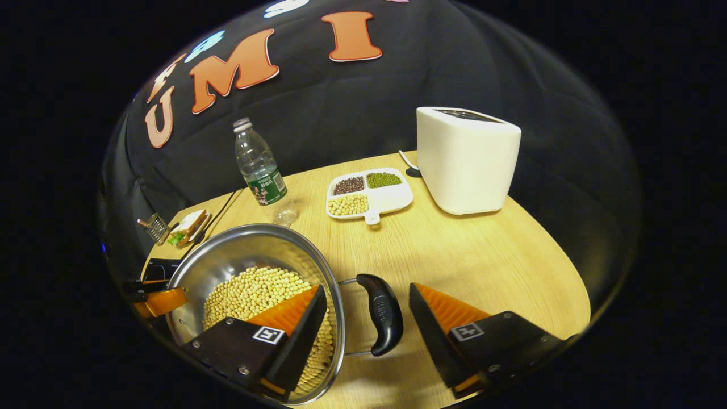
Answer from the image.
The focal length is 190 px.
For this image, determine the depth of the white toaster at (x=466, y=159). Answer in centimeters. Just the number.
18.3
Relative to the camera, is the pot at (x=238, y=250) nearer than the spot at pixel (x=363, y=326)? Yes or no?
no
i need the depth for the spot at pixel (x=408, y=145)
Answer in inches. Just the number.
22.2
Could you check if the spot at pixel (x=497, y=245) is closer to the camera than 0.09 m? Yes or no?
no
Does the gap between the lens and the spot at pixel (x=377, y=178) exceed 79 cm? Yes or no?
no
